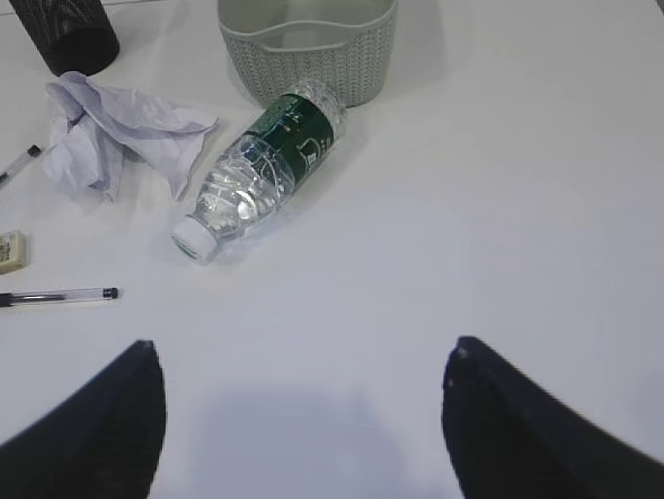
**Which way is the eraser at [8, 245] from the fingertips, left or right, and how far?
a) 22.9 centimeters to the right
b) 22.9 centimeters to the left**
b) 22.9 centimeters to the left

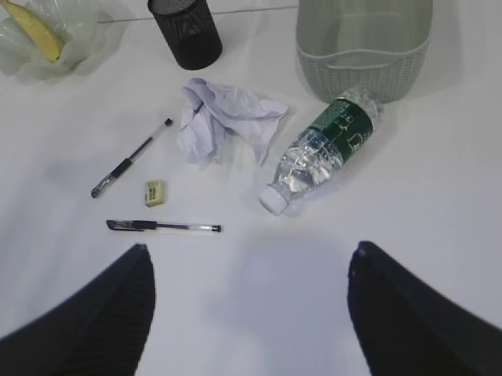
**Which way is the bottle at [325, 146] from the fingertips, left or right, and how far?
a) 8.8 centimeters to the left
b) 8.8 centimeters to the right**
b) 8.8 centimeters to the right

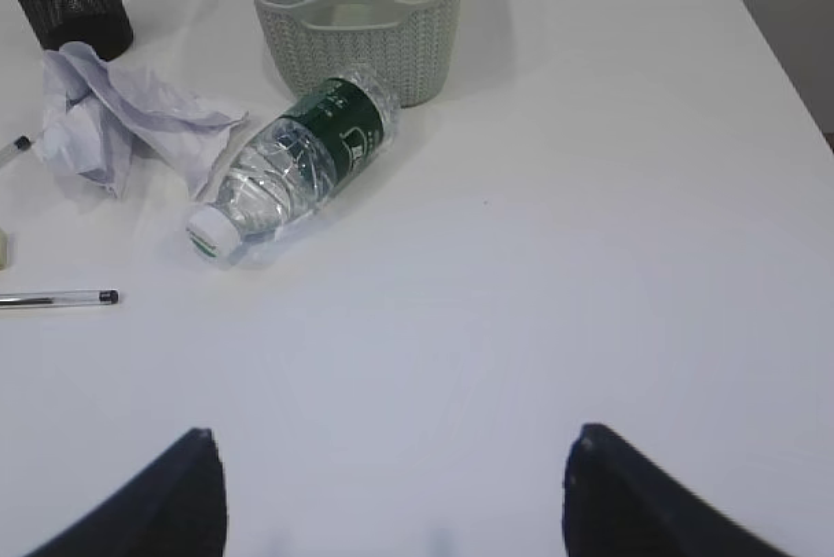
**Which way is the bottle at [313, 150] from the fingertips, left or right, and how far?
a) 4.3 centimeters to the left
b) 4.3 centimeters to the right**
a) 4.3 centimeters to the left

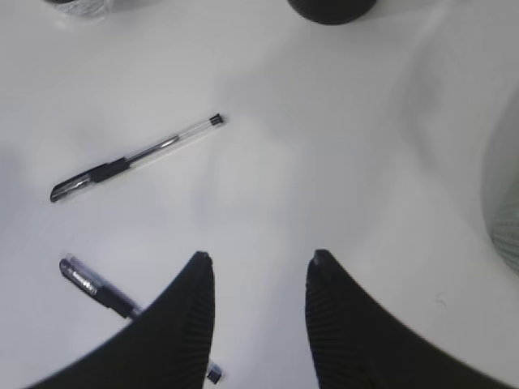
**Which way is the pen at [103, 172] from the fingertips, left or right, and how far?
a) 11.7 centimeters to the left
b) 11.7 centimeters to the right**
a) 11.7 centimeters to the left

